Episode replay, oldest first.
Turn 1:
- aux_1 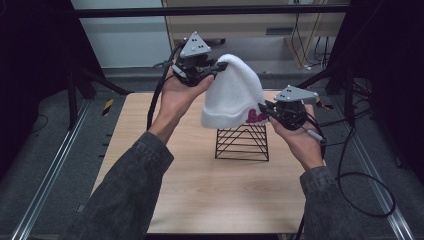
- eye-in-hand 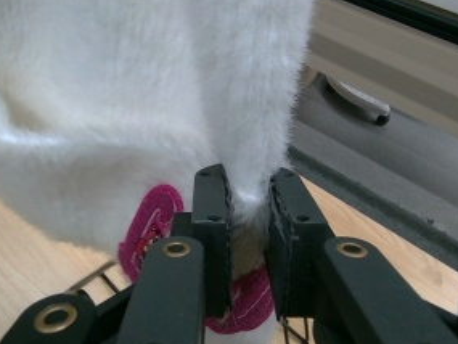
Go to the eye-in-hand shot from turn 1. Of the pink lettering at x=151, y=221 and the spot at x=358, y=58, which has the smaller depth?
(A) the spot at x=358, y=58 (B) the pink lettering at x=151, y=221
B
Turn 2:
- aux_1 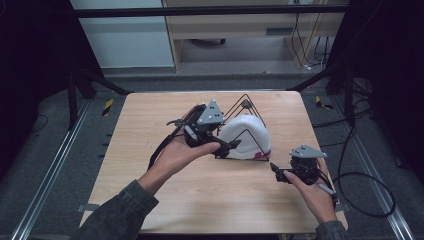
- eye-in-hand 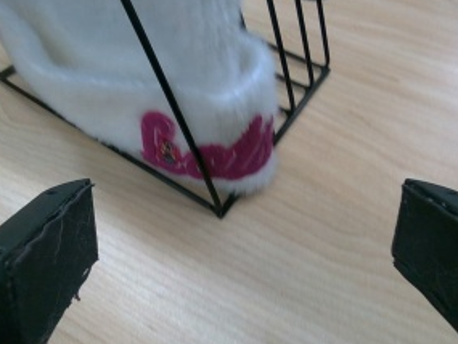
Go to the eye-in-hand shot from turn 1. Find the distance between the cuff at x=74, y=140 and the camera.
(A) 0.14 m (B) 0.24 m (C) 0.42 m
A
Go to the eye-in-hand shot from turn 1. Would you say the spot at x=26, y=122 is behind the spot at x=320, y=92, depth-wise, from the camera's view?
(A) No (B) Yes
A
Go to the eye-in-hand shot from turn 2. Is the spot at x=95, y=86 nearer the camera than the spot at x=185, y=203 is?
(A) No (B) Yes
B
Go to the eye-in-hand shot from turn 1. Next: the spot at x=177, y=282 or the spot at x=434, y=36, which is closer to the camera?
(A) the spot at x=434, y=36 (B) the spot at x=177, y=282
B
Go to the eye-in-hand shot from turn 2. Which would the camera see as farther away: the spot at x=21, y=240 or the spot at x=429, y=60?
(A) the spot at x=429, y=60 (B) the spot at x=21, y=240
A
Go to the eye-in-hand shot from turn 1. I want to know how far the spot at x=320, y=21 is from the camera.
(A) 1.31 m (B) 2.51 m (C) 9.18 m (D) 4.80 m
A
